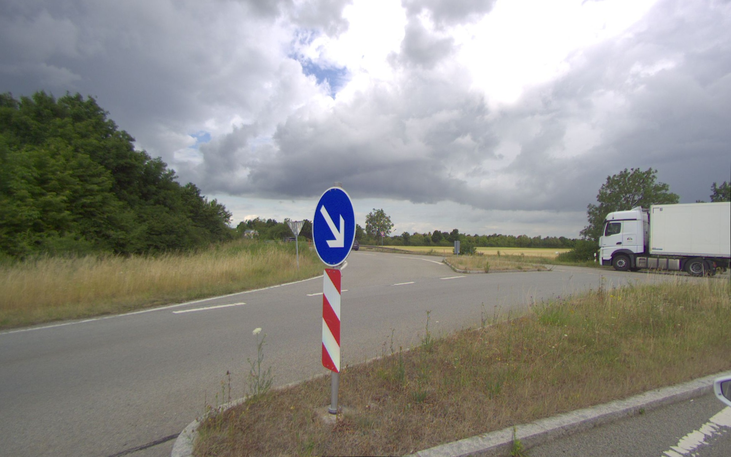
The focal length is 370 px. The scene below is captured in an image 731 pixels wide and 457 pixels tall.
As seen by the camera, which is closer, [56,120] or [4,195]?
[4,195]

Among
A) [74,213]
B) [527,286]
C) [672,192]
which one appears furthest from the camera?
[672,192]

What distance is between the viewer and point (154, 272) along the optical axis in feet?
39.4

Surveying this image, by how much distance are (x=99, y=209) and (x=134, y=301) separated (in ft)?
54.3

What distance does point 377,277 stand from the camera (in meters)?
13.6

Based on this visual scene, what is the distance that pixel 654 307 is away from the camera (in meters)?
7.04

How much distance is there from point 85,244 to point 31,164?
4799 mm

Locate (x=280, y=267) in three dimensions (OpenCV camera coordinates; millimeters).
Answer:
(-3507, 1391, 15002)

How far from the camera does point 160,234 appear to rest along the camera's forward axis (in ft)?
78.8

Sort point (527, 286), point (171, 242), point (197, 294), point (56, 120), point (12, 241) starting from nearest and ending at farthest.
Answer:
1. point (197, 294)
2. point (527, 286)
3. point (12, 241)
4. point (56, 120)
5. point (171, 242)

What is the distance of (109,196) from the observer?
21.2 m

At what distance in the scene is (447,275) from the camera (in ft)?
46.8

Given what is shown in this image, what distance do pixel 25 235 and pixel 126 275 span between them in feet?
36.4

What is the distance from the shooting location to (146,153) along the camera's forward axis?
91.4ft

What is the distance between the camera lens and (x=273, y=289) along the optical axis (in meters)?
10.5

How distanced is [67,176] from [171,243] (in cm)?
757

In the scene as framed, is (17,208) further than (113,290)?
Yes

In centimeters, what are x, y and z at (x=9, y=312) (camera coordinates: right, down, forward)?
(-729, 157, 762)

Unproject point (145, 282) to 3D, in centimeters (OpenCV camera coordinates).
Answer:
(-651, 143, 1094)

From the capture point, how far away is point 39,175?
61.7 feet

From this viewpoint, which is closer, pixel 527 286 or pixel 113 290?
pixel 113 290

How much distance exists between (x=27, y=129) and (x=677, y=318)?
28.9m

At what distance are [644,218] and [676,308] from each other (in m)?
19.8
